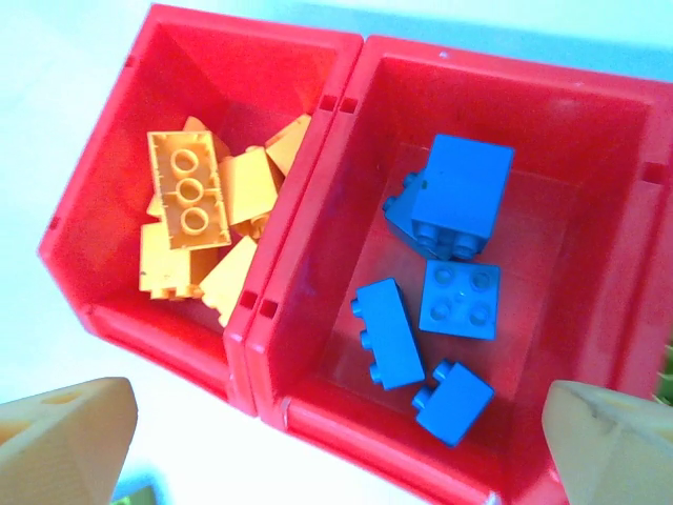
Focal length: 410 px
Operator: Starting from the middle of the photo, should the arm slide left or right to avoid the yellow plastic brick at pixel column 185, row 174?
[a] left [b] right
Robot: b
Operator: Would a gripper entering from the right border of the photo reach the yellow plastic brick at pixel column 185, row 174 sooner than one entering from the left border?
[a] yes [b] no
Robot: b
